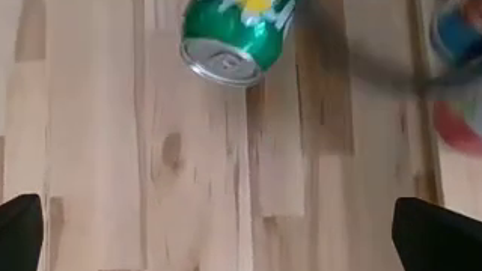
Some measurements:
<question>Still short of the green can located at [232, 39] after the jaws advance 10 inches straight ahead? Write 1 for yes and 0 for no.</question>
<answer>0</answer>
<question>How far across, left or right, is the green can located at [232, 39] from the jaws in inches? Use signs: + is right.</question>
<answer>+0.6</answer>
